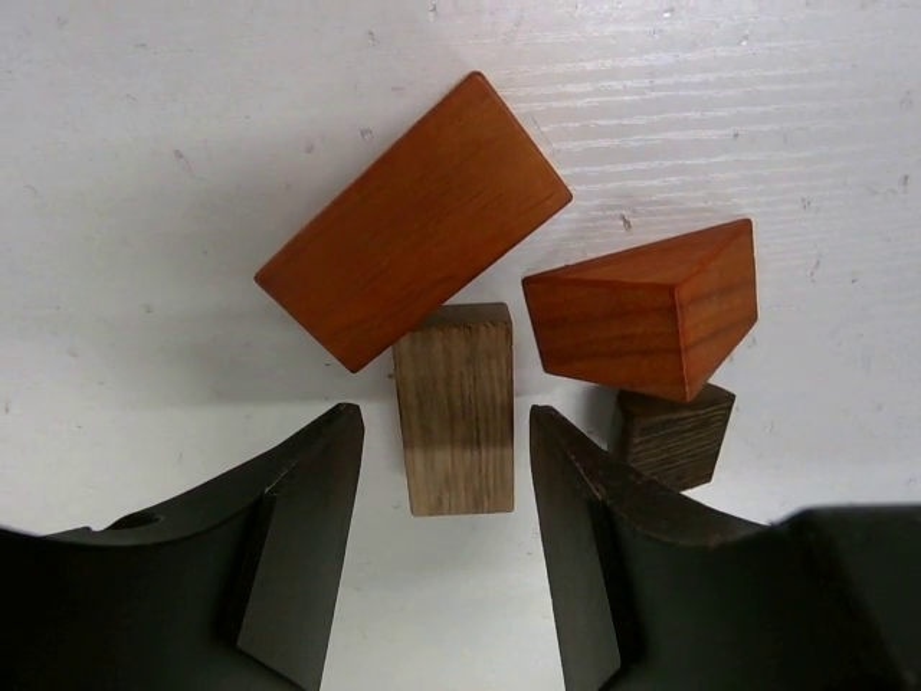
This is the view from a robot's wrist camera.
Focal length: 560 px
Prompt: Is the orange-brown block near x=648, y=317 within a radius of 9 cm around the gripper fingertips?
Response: Yes

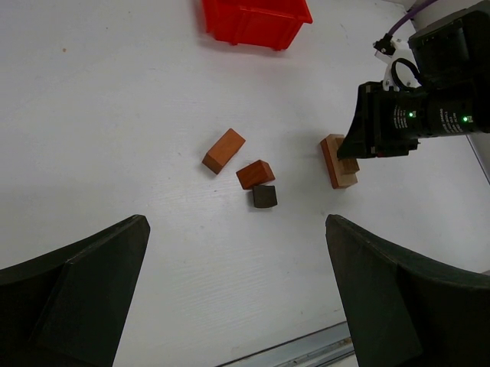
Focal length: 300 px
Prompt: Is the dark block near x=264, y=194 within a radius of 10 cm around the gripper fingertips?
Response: No

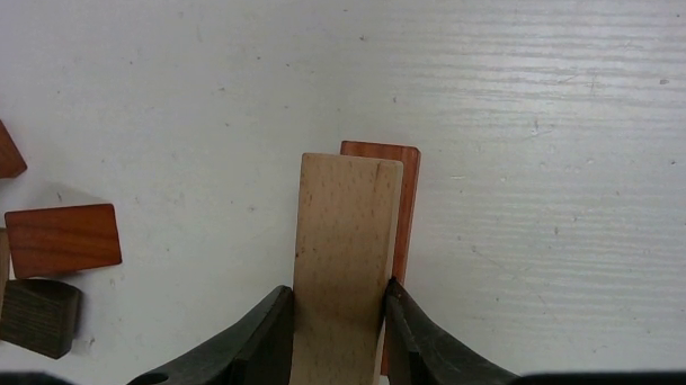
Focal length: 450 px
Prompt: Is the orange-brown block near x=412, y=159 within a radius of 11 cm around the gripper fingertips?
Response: Yes

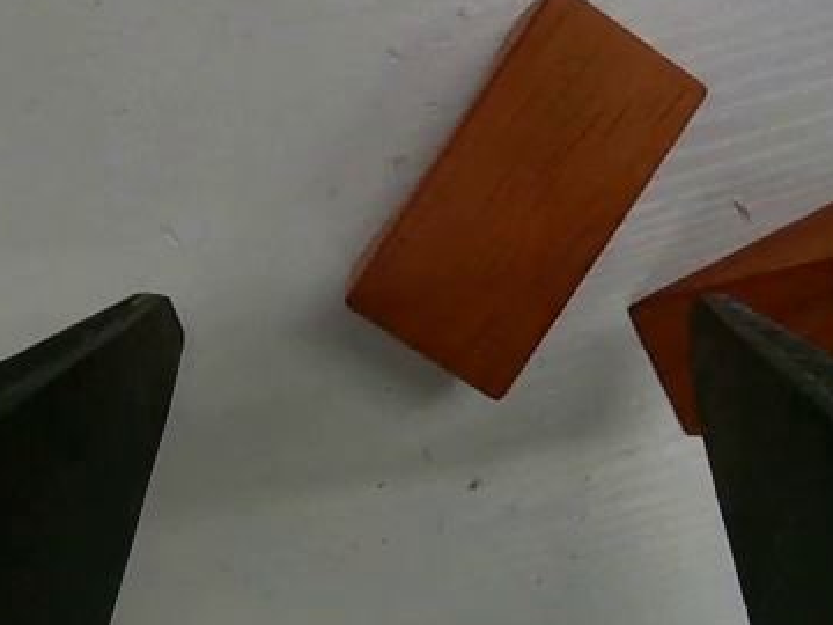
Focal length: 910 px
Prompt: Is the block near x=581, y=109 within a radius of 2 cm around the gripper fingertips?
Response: No

